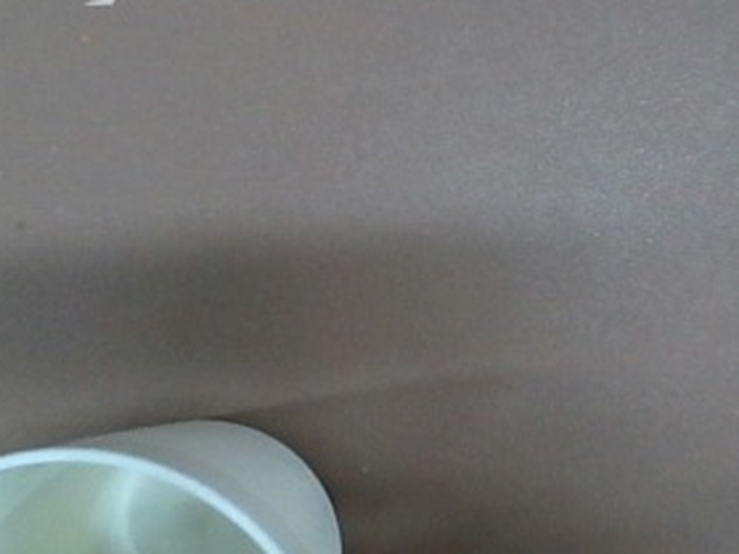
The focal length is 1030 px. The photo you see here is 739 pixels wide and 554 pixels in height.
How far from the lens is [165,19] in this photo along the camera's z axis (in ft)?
0.73

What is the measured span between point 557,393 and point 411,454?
3.4cm

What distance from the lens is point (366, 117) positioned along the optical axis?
22.0 centimetres

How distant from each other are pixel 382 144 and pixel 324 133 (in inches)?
0.50

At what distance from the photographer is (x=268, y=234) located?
0.22 meters

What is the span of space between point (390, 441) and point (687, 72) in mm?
101

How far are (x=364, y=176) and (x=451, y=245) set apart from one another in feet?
0.08

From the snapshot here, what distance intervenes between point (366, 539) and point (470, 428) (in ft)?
0.11

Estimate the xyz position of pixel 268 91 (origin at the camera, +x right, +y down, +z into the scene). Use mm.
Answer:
(-21, -40, 221)

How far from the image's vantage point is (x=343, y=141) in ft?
0.72

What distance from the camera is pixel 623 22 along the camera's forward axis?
8.42 inches

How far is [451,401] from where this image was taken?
0.22m

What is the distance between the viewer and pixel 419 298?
22.0 cm

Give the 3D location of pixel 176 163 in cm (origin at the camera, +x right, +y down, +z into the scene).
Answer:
(-4.1, -2.5, 22.4)

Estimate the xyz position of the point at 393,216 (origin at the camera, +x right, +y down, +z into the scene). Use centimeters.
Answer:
(0.5, -1.3, 22.0)

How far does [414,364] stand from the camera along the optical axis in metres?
0.22

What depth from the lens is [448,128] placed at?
21.8cm

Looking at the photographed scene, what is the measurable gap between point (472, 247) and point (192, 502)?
81 mm
